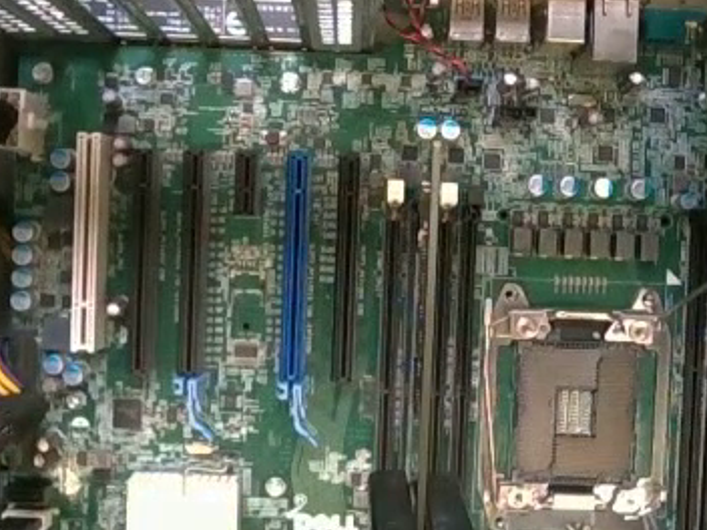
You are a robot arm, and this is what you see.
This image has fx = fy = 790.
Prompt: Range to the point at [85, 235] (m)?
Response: Looks like 0.307 metres.

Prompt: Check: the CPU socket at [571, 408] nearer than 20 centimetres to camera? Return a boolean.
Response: False

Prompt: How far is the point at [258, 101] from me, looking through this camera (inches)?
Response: It's 12.6 inches away.

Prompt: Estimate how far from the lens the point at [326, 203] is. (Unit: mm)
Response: I'd say 321 millimetres.

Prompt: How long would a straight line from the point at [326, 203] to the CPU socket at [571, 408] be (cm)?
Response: Straight line: 13.0 centimetres.

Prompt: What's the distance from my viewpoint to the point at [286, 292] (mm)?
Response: Roughly 313 millimetres.

